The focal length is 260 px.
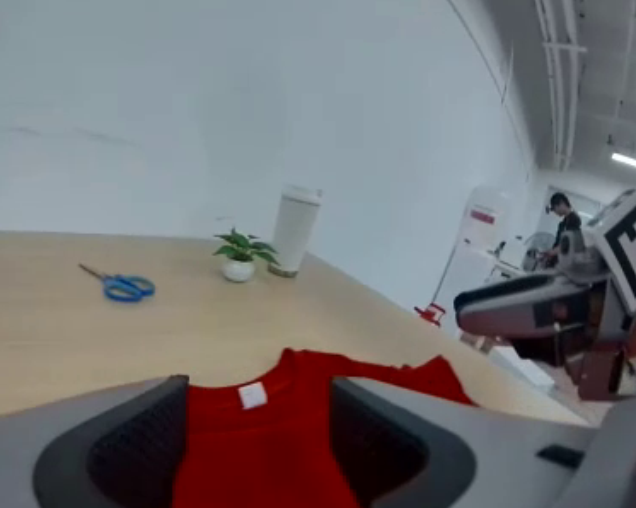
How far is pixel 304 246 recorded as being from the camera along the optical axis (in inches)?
21.30

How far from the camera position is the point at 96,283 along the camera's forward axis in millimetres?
281

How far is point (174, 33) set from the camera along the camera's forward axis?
39.7 centimetres

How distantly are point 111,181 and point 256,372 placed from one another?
1.644 feet

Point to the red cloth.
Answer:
(270, 503)

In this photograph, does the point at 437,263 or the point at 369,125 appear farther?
the point at 437,263

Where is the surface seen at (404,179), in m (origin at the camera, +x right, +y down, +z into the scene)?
(0.402, -0.334, 1.166)

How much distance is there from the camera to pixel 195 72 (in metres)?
0.46

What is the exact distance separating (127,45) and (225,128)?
29.4cm

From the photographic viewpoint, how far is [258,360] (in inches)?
10.69

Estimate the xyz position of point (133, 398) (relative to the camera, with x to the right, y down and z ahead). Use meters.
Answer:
(-0.064, 0.054, 0.070)

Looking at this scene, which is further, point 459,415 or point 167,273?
point 167,273

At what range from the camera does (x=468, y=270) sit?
1.90 metres

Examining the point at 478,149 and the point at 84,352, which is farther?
the point at 478,149

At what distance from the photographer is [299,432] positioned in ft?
0.62

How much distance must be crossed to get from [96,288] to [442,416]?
39.7 cm

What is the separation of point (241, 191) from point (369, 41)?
0.70 meters

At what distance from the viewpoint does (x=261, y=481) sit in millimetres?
137
